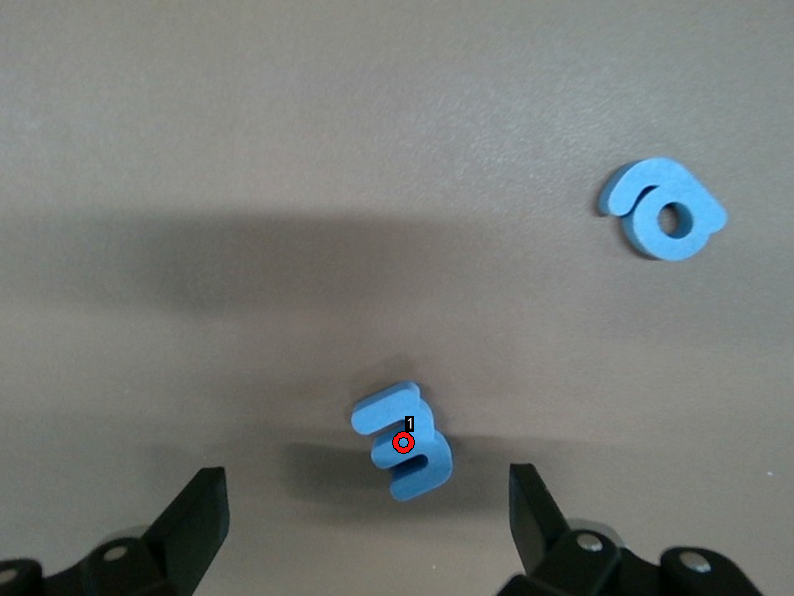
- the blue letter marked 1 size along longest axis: 3.7 centimetres
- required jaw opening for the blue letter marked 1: 2.4 centimetres
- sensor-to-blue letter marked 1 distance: 15.7 centimetres
